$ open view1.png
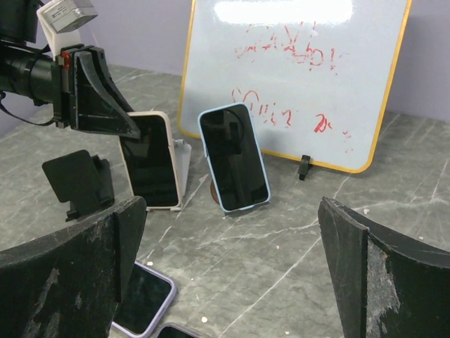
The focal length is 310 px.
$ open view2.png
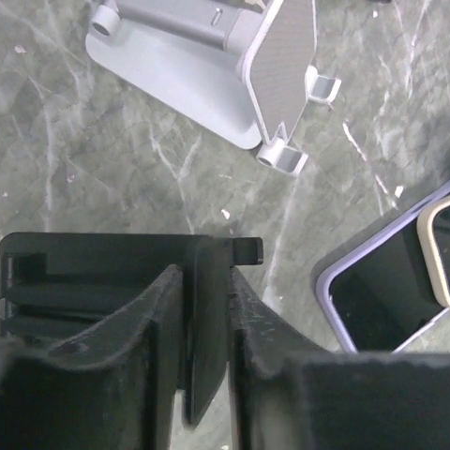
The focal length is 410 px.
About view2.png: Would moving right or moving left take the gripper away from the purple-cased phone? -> Left.
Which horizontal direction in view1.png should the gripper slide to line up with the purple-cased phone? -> Left.
